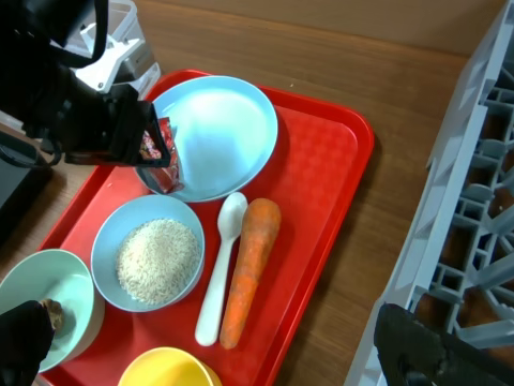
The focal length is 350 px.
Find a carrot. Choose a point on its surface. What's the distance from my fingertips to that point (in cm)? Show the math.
Where the fingertips would meet: pixel (209, 320), depth ~ 9.5 cm
Carrot: pixel (262, 213), depth ~ 33.9 cm
Ahead = object depth - fingertip depth = 33.9 - 9.5 = 24.4 cm
Right of the fingertips ~ 5.1 cm
Down from the fingertips ~ -1.4 cm
Distance = sqrt(ahead**2 + right**2 + down**2) = sqrt(24.4**2 + 5.1**2 + (-1.4)**2) = 25.0 cm
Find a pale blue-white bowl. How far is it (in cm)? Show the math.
Pixel: (153, 207)
Edges: (147, 195), (147, 311)
Size in the image = 311 - 195 = 116 px
Actual size ~ 11.8 cm
Depth = focal length * actual size / size in the image = 350 * 11.8 / 116 = 35.6 cm
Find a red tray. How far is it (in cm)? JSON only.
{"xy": [307, 178], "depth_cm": 38.6}
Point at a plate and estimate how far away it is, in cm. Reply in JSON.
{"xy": [217, 108], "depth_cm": 45.6}
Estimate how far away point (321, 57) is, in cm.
46.4
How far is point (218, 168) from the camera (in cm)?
41.6
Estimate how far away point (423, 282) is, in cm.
22.6
